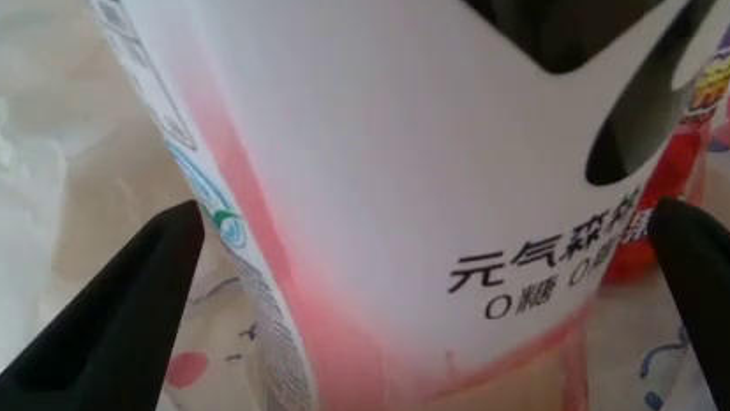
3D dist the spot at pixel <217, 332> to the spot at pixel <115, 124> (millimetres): 88
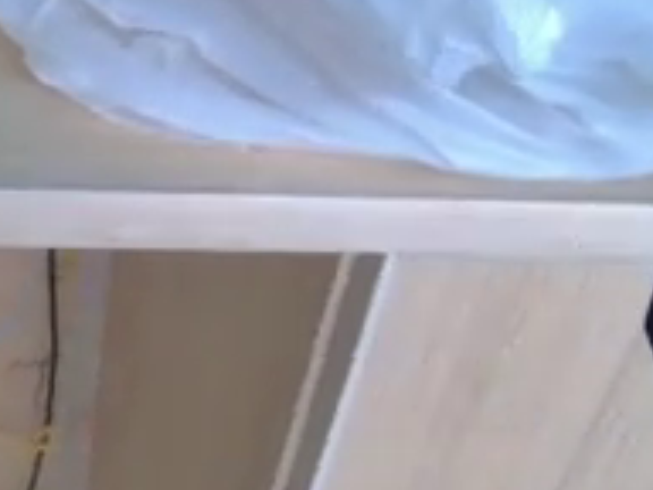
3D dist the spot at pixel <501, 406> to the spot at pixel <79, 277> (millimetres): 544
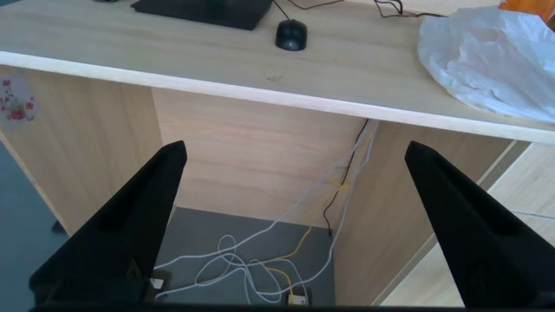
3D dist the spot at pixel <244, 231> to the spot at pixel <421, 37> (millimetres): 973
